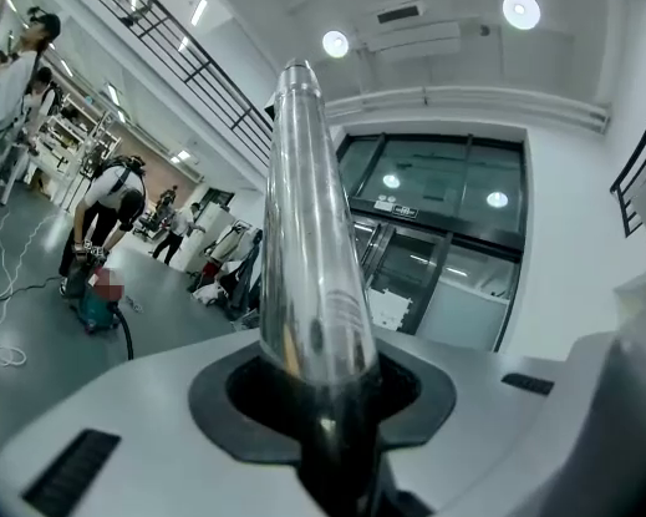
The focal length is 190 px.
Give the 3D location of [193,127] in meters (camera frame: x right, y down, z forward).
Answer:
(-2.402, -2.336, 2.548)

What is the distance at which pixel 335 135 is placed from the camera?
12.374 feet

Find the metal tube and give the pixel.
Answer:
[309,252]

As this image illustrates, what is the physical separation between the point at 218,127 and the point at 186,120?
0.632 meters

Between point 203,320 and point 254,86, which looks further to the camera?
point 254,86

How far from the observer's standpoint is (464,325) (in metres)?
1.870

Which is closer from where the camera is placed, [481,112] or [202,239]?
[481,112]

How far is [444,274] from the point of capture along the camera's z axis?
216.7 cm

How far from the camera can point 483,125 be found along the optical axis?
2142mm

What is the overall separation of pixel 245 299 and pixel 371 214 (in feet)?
8.436

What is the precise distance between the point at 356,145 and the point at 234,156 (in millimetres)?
2776

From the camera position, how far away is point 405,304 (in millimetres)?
2265

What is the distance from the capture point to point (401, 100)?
2.725 metres

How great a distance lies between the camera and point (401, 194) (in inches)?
115.74

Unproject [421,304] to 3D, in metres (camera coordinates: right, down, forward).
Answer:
(1.187, 0.580, 2.156)

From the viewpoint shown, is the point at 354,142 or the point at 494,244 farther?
the point at 354,142

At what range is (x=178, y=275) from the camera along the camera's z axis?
3.259 m

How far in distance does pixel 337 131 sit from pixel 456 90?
8.562 ft
